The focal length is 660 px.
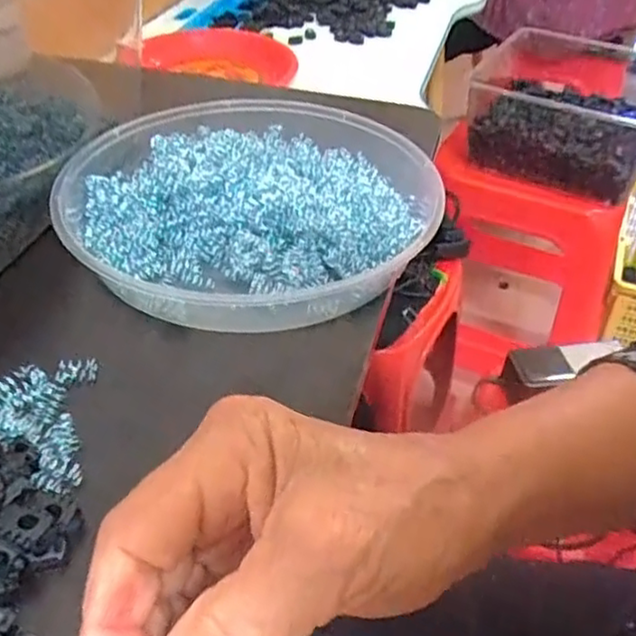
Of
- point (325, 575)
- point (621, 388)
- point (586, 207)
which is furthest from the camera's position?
point (586, 207)

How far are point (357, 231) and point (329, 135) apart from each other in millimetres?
124

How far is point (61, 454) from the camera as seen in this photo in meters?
0.30

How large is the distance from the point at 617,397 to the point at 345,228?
0.650 feet

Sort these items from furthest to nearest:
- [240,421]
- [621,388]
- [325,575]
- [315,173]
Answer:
[315,173]
[621,388]
[240,421]
[325,575]

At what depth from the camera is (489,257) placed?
1467 millimetres

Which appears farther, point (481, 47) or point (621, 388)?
point (481, 47)

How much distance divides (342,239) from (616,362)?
0.18 meters

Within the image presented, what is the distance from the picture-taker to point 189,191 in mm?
423

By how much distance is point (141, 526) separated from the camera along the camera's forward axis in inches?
6.62

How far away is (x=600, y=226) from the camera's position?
104.8 cm

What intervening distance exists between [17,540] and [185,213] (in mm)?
226

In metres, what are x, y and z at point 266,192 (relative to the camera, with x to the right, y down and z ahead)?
(-0.033, -0.080, 0.424)

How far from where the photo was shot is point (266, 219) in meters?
0.41

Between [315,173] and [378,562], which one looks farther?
[315,173]

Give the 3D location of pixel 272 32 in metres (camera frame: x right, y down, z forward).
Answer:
(-0.071, -0.445, 1.031)

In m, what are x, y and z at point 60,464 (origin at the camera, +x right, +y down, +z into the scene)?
(-0.113, 0.065, 0.291)

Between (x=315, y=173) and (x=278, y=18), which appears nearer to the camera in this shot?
(x=315, y=173)

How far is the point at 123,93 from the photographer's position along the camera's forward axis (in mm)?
661

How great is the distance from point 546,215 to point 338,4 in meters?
0.49

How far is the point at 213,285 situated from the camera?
391 millimetres

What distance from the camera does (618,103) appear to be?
1109 millimetres

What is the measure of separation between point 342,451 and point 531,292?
58.19 inches
